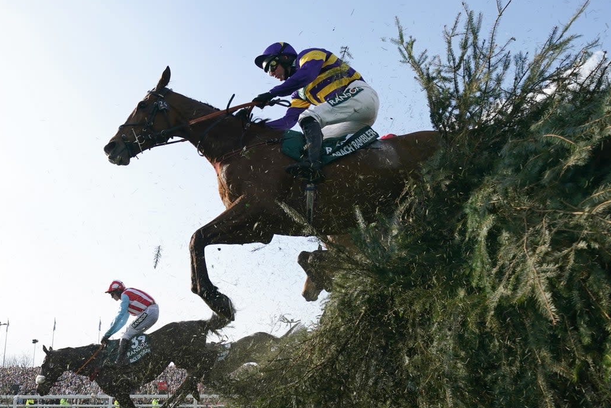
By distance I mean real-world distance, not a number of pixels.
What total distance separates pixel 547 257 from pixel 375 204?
7.53 feet

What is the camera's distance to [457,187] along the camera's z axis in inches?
154

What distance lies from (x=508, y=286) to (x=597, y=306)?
0.44 m

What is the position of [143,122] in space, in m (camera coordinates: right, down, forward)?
(-1.73, -0.86, 6.14)

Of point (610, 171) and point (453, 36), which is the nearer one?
point (610, 171)

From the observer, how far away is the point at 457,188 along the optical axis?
12.8 ft

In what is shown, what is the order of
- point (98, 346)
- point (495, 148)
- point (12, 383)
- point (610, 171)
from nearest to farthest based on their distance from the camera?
point (610, 171) → point (495, 148) → point (98, 346) → point (12, 383)

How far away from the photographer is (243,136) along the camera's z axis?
5811 millimetres

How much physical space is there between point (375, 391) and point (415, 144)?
219 centimetres

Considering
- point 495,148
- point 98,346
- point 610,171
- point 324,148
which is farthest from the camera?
point 98,346

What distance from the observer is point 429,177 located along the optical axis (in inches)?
154

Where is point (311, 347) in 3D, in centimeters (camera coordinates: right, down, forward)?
(5, 106, 422)

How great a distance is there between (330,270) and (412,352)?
847 millimetres

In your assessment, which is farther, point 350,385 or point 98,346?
point 98,346

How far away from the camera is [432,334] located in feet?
11.4

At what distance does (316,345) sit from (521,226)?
5.95ft

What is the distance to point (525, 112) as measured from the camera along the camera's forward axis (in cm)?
403

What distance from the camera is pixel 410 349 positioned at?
3.82 metres

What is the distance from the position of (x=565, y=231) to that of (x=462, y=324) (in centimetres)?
80

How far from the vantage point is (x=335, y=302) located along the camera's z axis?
157 inches

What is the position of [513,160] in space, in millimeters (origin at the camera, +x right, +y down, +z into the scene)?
(1227, -255, 3358)

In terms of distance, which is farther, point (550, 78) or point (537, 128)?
point (550, 78)

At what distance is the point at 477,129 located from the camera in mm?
4090
